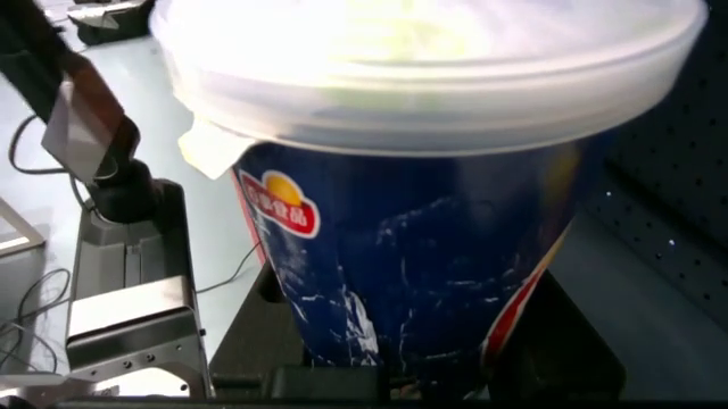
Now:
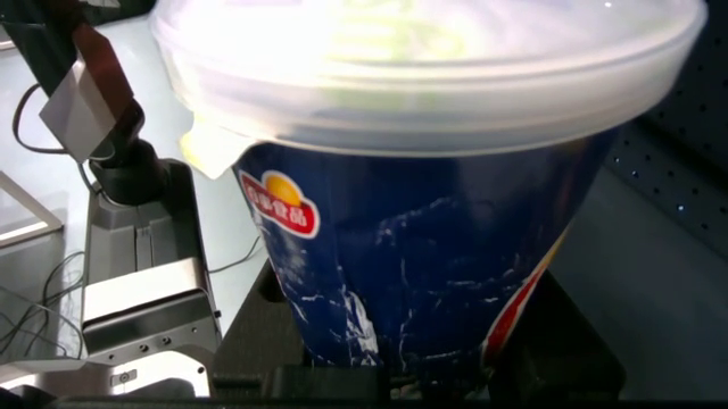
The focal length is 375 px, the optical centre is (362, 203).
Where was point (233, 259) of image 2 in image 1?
[220, 280]
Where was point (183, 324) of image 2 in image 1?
[168, 341]
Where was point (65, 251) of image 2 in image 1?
[45, 268]
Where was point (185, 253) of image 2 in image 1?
[174, 272]
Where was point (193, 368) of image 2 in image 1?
[177, 385]
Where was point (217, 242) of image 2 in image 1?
[203, 262]
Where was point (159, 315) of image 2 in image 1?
[145, 332]
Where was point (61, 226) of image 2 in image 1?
[43, 242]
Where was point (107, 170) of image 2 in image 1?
[102, 189]
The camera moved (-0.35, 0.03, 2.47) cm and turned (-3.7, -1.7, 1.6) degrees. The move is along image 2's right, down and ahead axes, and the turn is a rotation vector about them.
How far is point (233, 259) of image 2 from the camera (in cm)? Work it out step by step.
In image 1: (220, 280)
Lens distortion: small
Corrected for the turn = (220, 280) rotated by (3.7, 1.7, -1.6) degrees = (236, 258)
Shift in x = 236 − 233 = 3 px, too small to triangulate
Estimated depth ≈ 135.9 cm
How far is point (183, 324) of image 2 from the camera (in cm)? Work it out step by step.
In image 1: (168, 341)
Lens distortion: small
Corrected for the turn = (168, 341) rotated by (3.7, 1.7, -1.6) degrees = (189, 317)
Shift in y = 317 − 324 = -7 px, too small to triangulate
Estimated depth ≈ 46.3 cm
